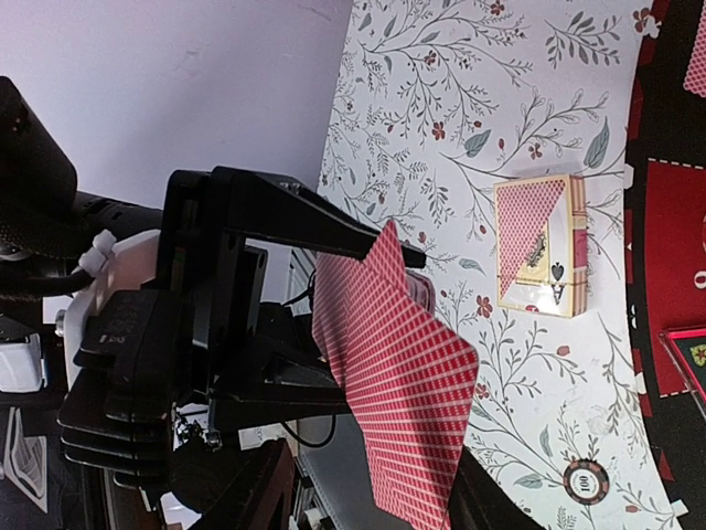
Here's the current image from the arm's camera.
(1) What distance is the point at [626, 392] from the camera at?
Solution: 7.5 inches
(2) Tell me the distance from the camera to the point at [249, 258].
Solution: 6.9 inches
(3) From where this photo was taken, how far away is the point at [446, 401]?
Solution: 3.4 inches
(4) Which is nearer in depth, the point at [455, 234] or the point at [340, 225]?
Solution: The point at [340, 225]
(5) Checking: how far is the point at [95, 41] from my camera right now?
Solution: 13.9 inches
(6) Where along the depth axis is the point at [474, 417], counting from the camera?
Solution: 12.4 inches
